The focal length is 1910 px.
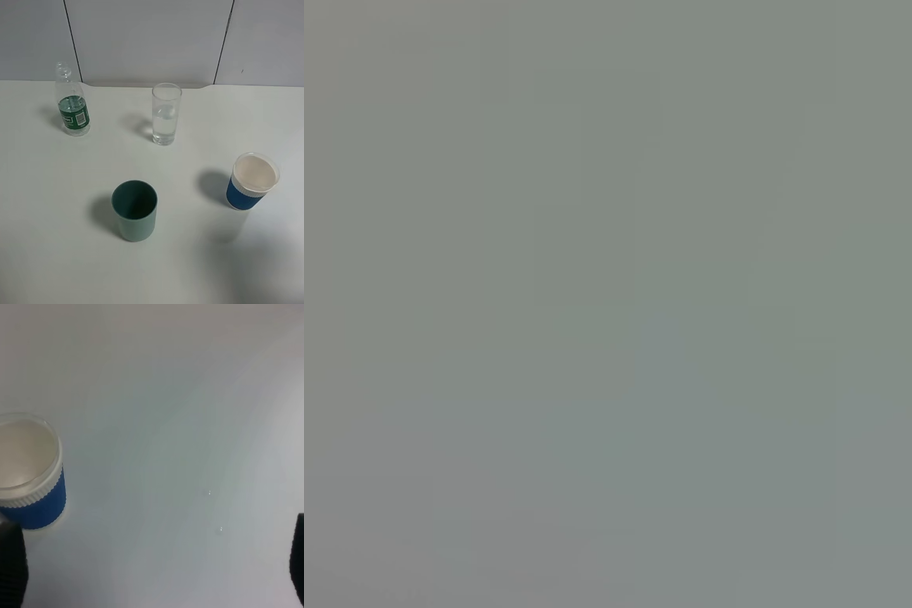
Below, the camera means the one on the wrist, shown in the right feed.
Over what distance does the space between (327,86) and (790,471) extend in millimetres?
132

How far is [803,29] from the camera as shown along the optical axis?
1.305ft

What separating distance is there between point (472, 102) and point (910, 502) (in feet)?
0.419

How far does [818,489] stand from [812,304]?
4.0 cm

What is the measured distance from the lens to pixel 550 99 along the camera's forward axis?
1.293 ft

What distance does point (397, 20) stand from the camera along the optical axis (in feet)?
1.348

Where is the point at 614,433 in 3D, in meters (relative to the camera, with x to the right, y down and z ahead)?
(0.001, 0.023, 0.347)

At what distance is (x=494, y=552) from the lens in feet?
1.102

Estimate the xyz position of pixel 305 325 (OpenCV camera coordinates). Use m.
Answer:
(-0.056, 0.004, 0.368)

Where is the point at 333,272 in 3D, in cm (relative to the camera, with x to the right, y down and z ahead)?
(-5.2, -0.6, 37.5)

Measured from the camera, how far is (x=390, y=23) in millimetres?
410

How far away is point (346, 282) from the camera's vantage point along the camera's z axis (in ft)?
1.226

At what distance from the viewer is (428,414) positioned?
0.354 m

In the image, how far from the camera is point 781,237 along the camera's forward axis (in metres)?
0.368

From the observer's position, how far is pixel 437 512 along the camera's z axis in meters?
0.342
